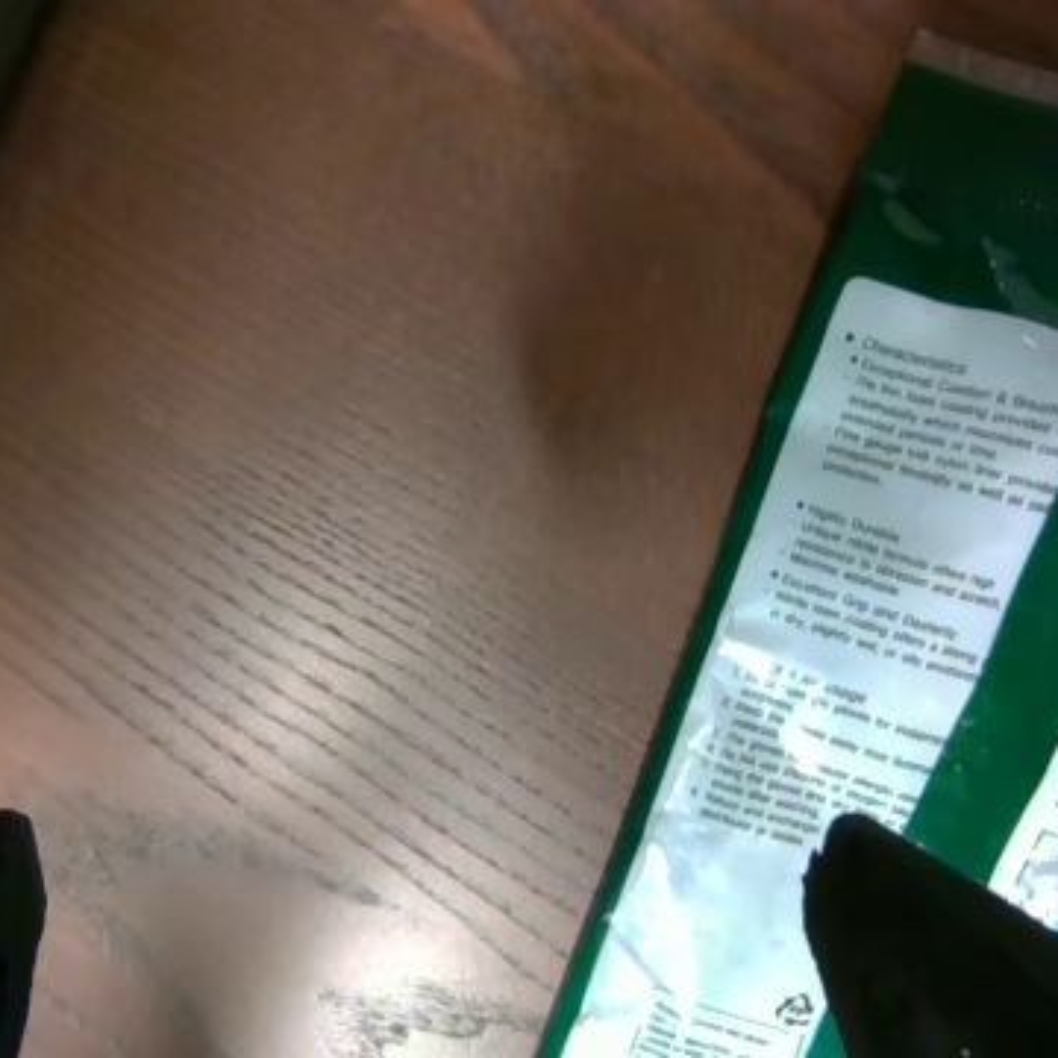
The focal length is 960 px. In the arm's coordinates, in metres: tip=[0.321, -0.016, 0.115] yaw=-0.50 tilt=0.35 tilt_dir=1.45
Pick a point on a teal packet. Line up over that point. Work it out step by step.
Teal packet: at (1018, 650)
Where the gripper would land: (483, 605)
Error right in the picture ≈ 0.107 m
Error up in the picture ≈ -0.001 m
Picture right, in the arm's axes = (cos(yaw), sin(yaw)) = (cos(-0.50), sin(-0.50)) = (0.878, -0.479)
Picture up, in the arm's axes = (-sin(yaw), cos(yaw)) = (0.479, 0.878)
Move = error right · picture right + error up · picture up = 0.107 · (0.878, -0.479) + (-0.001) · (0.479, 0.878) = (0.093, -0.052) m
Goal = tip + move = (0.321, -0.016) + (0.093, -0.052) = (0.414, -0.068) m
Length of the move = √(0.093² + (-0.052)²) = 0.107 m
Already lined up (within 0.02 m)? 0.107 ≥ 0.02, so no
